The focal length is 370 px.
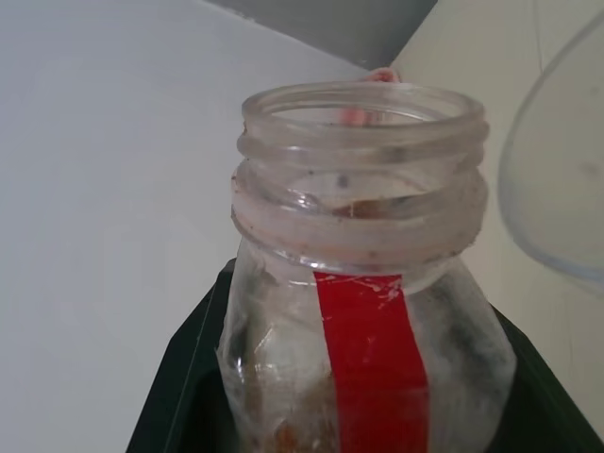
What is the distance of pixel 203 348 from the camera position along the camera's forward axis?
6.4cm

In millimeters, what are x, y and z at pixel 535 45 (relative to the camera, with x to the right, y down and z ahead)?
(216, -169, 340)

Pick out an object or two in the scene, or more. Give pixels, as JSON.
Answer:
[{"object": "red label strip", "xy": [370, 359]}]

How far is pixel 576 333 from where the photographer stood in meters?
0.231

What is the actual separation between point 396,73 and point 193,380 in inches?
27.50

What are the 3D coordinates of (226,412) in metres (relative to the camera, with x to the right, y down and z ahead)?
(-0.012, 0.031, 0.062)

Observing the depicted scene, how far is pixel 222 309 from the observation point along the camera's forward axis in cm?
7.1

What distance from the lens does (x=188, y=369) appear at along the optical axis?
0.202 ft

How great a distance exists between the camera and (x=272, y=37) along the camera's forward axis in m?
0.722

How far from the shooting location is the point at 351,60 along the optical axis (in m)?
0.784

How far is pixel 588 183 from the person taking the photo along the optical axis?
0.251m

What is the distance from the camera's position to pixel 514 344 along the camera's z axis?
0.230 ft
